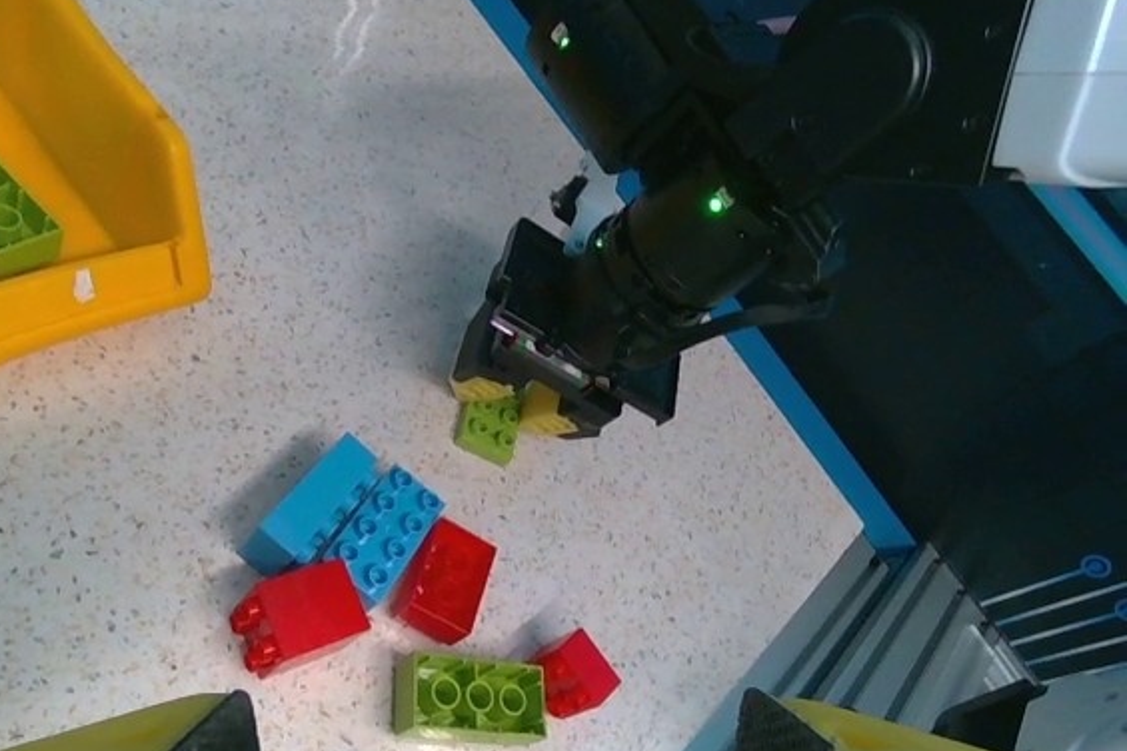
To be horizontally centred in the photo, the small blue studded plastic brick seen at (382, 534) would need to move right.
Vertical direction in the photo, the lime green square brick seen at (450, 698) to the small blue studded plastic brick seen at (382, 534): up.
The red lego seen at (302, 614) reaches the lime green square brick seen at (450, 698) after moving, by the camera's directions, 5.5cm to the right, 4.1cm down and 3.0cm forward.
